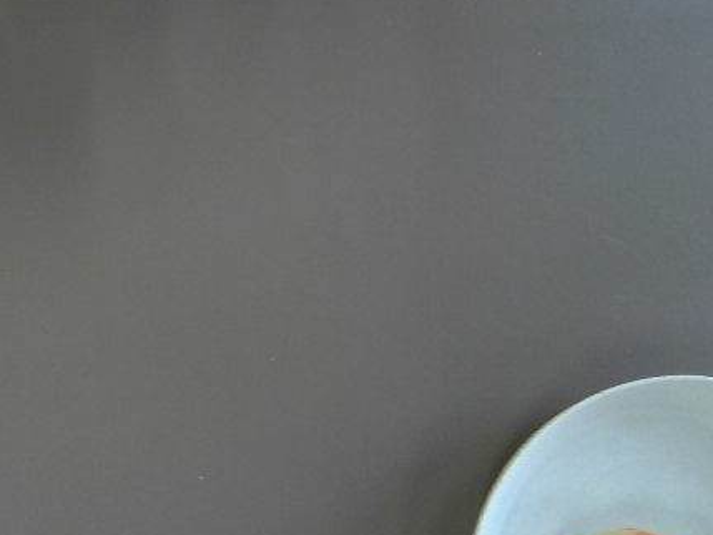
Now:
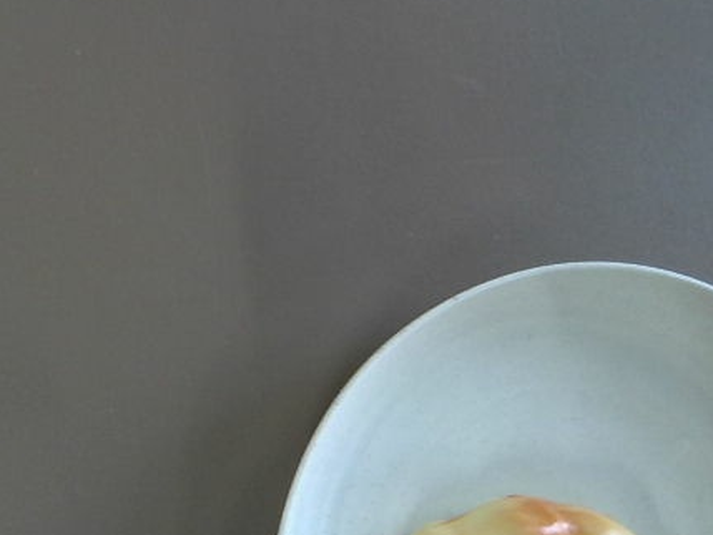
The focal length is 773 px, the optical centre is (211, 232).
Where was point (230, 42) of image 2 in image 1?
[451, 205]
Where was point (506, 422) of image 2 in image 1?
[626, 478]
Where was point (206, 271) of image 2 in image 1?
[427, 358]
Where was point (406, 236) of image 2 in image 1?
[564, 345]
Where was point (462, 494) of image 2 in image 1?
[593, 524]
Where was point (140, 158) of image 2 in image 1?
[387, 279]
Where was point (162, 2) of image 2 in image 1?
[408, 176]
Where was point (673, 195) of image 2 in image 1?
out of view
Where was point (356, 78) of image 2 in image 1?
[536, 235]
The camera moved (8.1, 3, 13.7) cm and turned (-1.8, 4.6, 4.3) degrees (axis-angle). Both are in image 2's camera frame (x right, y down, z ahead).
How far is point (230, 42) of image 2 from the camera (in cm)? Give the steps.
In image 1: (451, 205)
Lens distortion: small
Without the rotation = (451, 205) rotated by (1.8, -4.6, -4.3) degrees = (381, 166)
Shift in x = 381 − 230 = 151 px
Pixels from centre = 381 − 211 = 170 px
Depth = (focal length × move right − pixels from centre × move ahead) / shift = (773 × 8.1 − 170 × 13.7) / 151 = (6261.3 − 2329) / 151 = 3932.3 / 151 = 26.0 cm
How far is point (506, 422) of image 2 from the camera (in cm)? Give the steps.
In image 1: (626, 478)
Lens distortion: small
Without the rotation = (626, 478) rotated by (1.8, -4.6, -4.3) degrees = (561, 415)
Shift in x = 561 − 506 = 55 px
Pixels from centre = 561 − 211 = 350 px
Depth = (focal length × move right − pixels from centre × move ahead) / shift = (773 × 8.1 − 350 × 13.7) / 55 = (6261.3 − 4795) / 55 = 1466.3 / 55 = 26.7 cm
